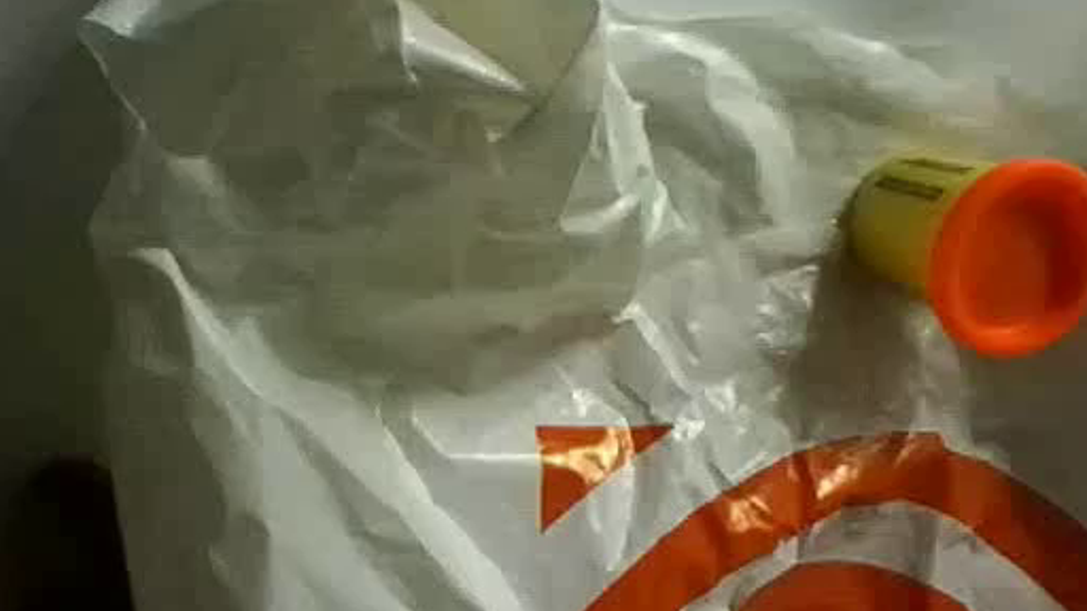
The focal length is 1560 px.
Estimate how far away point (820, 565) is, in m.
0.447
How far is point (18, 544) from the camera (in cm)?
38.1
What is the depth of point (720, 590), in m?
0.425
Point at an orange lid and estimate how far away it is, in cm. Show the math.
Location: (1022, 245)
Edge pixels: (974, 348), (1066, 164)
Span in pixels = √((1066 - 974)² + (348 - 164)²) = 206 px
Real span ≈ 5.1 cm
Distance from the camera = focal length × real span / span in pixels = 1560 × 5.1 / 206 = 38.6 cm
